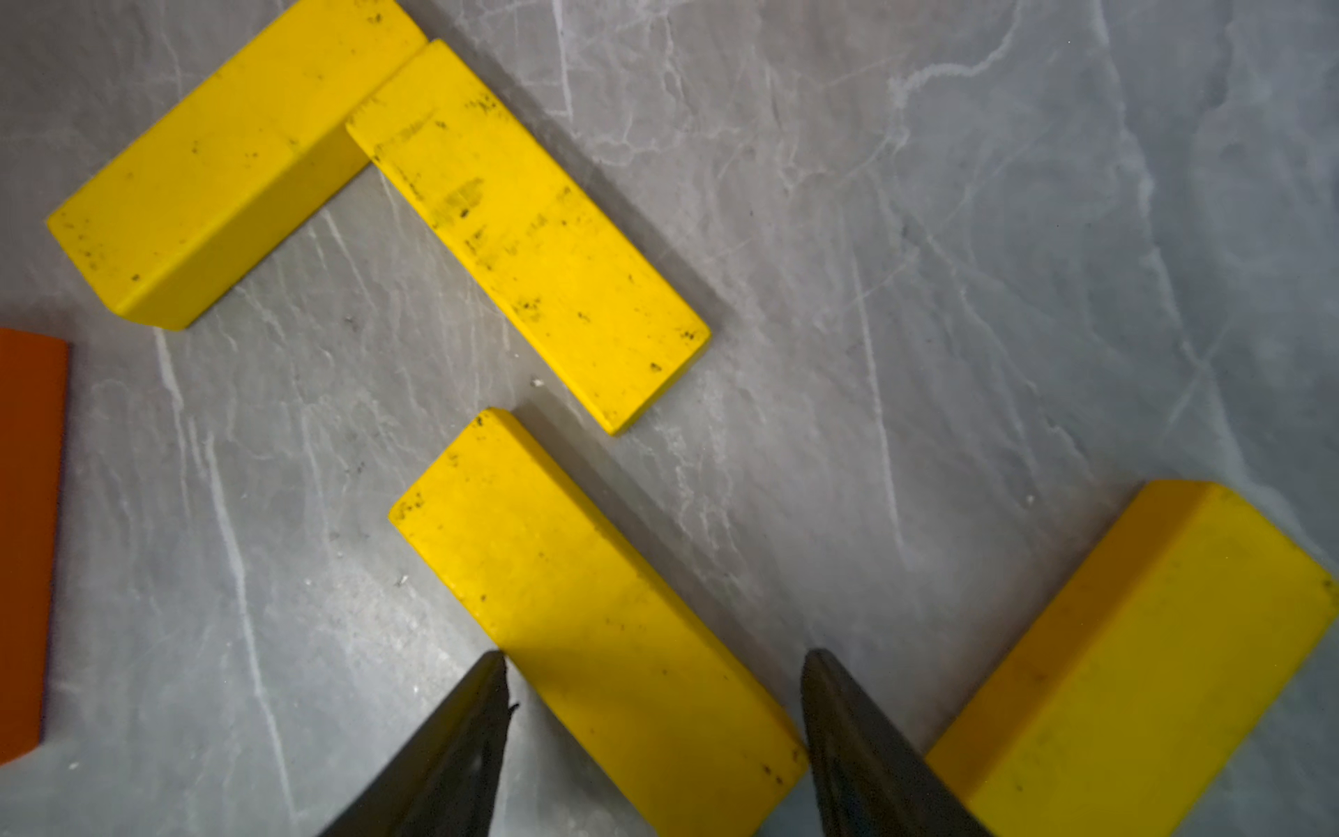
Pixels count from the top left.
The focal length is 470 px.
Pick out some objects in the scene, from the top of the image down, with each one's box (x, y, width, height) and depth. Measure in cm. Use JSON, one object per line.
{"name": "yellow rectangular block", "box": [48, 0, 378, 329], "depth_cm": 10.4}
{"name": "yellow rectangular block", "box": [348, 42, 362, 392], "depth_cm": 9.8}
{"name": "yellow rectangular block", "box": [390, 409, 417, 428], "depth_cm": 9.0}
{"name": "yellow rectangular block", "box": [928, 481, 411, 356], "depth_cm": 8.8}

